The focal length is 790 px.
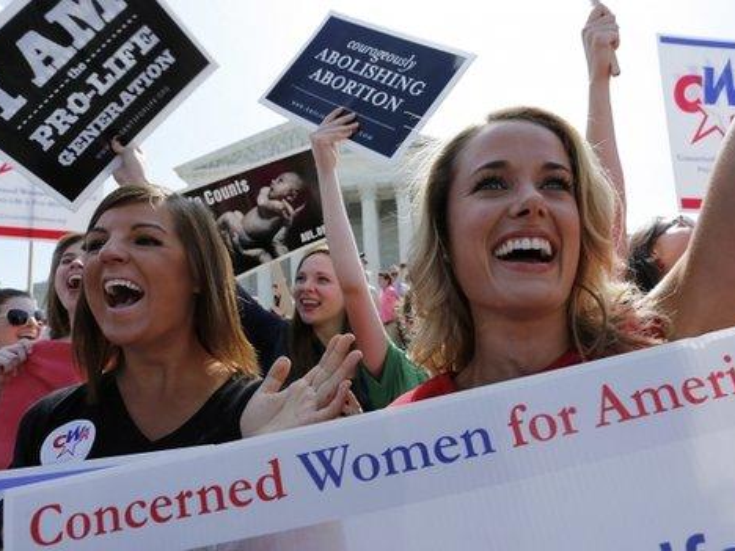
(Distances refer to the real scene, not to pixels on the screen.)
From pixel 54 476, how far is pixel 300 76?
339 centimetres

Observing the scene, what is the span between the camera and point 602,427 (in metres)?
1.04

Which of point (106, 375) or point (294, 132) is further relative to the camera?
point (294, 132)

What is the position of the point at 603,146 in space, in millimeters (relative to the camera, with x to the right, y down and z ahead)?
(701, -382, 2313)

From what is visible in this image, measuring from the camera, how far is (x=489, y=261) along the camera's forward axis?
1.76 meters

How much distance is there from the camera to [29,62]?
3761mm

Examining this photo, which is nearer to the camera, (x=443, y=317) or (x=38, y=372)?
(x=443, y=317)

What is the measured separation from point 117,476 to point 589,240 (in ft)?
3.84

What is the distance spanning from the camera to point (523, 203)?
169 centimetres

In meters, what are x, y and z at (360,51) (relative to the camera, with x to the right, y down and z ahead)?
(-0.04, -1.23, 4.32)

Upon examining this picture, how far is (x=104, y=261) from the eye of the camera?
245 centimetres

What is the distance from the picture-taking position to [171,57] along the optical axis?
4034 mm

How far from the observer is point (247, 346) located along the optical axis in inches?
102

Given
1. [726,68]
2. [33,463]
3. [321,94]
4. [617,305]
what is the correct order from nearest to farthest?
[617,305], [33,463], [321,94], [726,68]

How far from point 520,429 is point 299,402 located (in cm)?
68

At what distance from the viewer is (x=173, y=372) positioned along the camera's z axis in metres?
2.43

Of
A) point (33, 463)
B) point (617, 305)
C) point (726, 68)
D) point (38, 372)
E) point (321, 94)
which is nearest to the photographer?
point (617, 305)

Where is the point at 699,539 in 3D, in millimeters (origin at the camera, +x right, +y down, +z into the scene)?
(411, 326, 961)

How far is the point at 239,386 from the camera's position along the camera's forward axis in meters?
2.29

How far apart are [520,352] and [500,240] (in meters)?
0.25

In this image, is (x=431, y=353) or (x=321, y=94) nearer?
(x=431, y=353)

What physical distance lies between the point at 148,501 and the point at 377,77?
347cm

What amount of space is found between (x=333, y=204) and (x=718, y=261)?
84.4 inches
